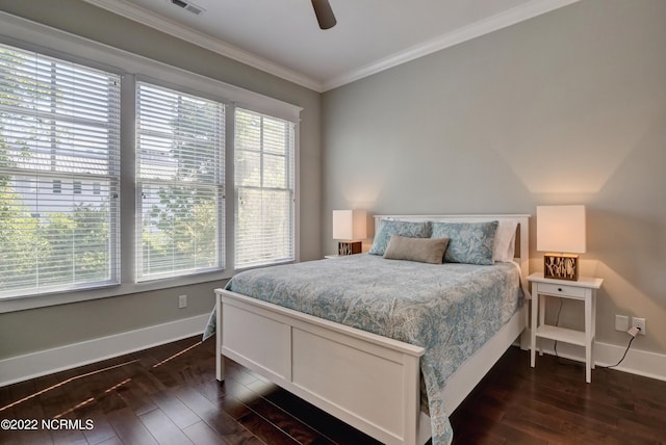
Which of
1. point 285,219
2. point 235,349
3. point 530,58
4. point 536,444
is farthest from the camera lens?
point 285,219

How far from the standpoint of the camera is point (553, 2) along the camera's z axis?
273 cm

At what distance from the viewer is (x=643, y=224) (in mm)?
2406

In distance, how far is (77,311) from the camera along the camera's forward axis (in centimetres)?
258

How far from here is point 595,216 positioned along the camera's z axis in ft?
8.48

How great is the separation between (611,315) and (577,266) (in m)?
0.54

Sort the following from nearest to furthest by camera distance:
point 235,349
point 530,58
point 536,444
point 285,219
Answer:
point 536,444
point 235,349
point 530,58
point 285,219

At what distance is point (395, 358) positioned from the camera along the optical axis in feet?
4.48

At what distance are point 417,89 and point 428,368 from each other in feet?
10.3

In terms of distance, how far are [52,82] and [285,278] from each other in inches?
90.9

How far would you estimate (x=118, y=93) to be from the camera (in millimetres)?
2771

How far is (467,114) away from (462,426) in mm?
2715

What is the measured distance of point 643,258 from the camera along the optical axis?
2.42 meters

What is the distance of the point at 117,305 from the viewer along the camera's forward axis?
279 cm

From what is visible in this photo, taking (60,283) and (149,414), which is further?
(60,283)

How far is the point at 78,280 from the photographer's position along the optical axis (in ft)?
8.48

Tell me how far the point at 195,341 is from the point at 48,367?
105 centimetres

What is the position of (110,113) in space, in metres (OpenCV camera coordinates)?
(-1.86, -0.91, 2.74)

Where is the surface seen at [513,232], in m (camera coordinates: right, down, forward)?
(1.57, 0.09, 2.84)

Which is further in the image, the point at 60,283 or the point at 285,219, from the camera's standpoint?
the point at 285,219

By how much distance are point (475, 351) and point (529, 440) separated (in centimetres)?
47

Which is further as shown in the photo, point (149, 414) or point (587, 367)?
point (587, 367)

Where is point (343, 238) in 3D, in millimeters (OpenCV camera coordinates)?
(132, 195, 3959)
